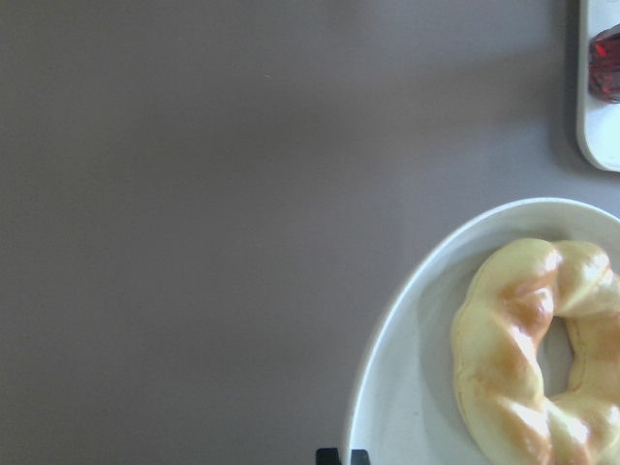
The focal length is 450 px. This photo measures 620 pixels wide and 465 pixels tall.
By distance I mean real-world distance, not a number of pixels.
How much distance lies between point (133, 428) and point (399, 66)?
306mm

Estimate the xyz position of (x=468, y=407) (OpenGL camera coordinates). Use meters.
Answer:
(0.060, -0.066, -0.171)

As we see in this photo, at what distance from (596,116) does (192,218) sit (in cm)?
35.1

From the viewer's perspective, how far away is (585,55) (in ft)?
1.274

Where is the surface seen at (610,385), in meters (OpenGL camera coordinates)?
(0.124, -0.062, -0.185)

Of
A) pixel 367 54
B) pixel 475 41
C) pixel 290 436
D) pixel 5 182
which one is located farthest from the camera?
pixel 475 41

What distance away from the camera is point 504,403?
0.535 feet

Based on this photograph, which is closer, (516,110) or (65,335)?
(65,335)

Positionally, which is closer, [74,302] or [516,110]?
[74,302]

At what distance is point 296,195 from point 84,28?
0.167 meters

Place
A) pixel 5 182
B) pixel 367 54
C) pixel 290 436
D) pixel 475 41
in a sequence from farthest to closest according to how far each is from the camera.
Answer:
pixel 475 41 → pixel 367 54 → pixel 290 436 → pixel 5 182

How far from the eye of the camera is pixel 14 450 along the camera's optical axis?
9.91 inches

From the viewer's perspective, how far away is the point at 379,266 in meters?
0.324

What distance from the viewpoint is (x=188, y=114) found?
291 millimetres

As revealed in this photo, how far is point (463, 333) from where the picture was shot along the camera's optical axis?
0.566 ft

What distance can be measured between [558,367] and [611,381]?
0.065ft

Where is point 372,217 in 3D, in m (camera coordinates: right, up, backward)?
(0.045, 0.013, -0.324)

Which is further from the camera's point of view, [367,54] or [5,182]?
[367,54]

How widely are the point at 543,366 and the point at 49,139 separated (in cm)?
29.0

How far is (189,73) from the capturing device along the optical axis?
29.2 centimetres

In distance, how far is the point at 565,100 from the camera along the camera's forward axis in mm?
380

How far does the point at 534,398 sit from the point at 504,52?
11.68 inches

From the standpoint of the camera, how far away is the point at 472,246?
0.607 feet
